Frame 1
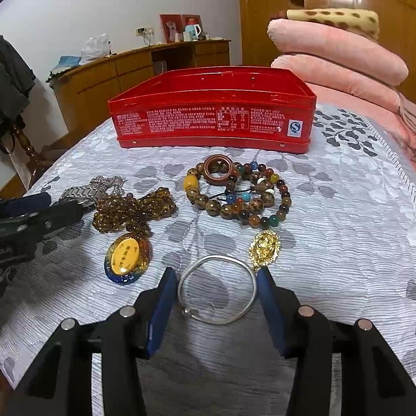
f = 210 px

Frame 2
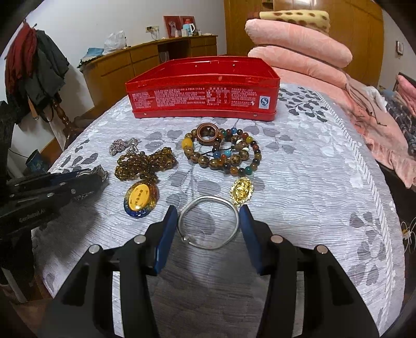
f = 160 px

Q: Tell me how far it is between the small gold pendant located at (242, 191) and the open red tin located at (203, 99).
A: The distance is about 0.148 meters.
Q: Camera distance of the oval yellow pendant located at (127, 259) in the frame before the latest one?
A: The depth is 0.128 meters.
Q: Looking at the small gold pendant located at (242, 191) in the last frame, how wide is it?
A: Around 0.024 meters, I'd say.
